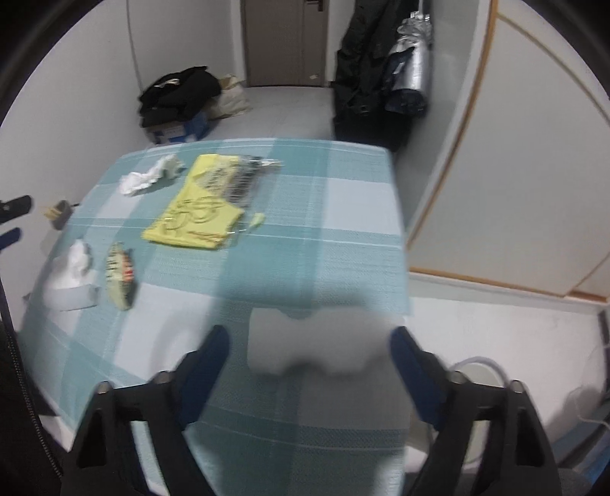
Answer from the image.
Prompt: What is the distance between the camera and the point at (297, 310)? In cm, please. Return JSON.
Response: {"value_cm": 14.6}

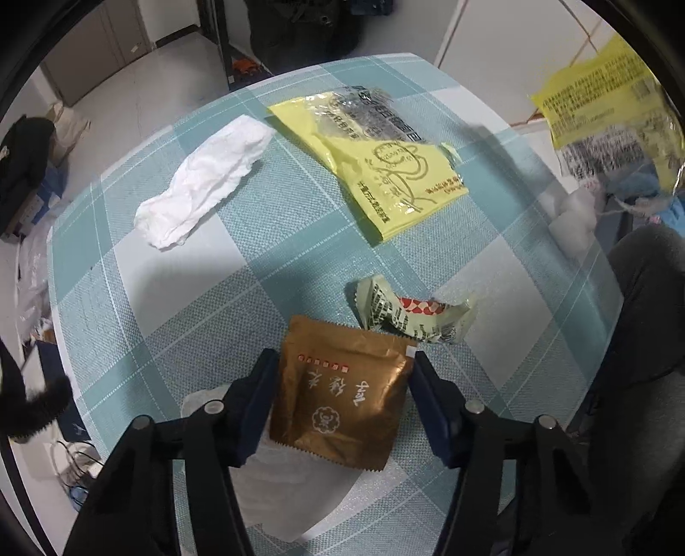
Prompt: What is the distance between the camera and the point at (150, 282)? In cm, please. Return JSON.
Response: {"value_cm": 16.6}

